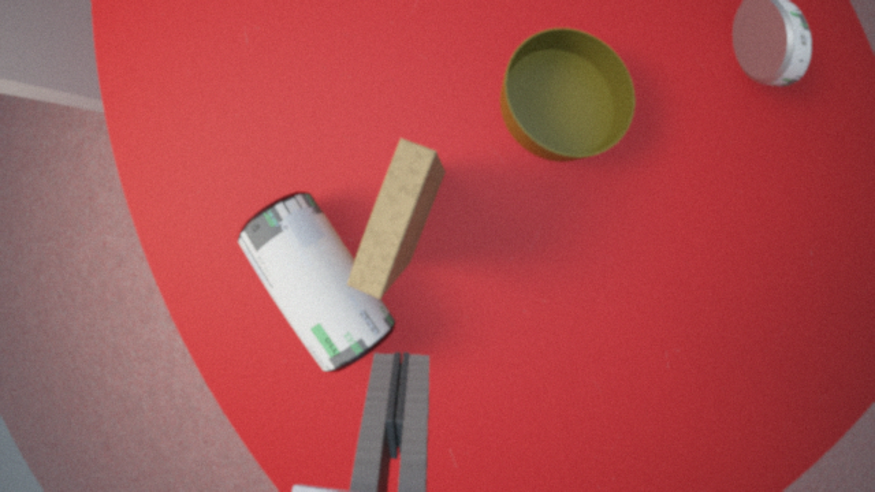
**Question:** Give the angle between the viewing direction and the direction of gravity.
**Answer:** 7°

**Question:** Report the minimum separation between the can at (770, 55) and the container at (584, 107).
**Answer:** 6 inches

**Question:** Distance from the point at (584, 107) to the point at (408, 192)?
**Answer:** 7 inches

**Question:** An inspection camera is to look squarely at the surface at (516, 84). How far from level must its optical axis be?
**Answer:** 90°

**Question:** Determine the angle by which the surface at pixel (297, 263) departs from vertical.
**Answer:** 72°

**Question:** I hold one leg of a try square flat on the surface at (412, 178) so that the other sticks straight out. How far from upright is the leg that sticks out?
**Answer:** 0°

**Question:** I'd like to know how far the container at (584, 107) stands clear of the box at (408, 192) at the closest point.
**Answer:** 2 inches

